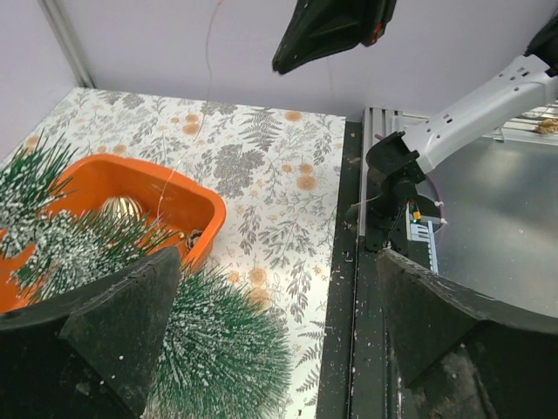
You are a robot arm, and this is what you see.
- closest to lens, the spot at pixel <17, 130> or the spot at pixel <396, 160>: The spot at pixel <396, 160>.
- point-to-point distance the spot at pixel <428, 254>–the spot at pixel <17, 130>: 88cm.
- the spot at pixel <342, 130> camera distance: 78cm.
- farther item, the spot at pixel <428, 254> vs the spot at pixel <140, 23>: The spot at pixel <140, 23>.
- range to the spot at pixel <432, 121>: 50cm.
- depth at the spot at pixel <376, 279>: 54cm.
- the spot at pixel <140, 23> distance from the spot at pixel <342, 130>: 51cm.
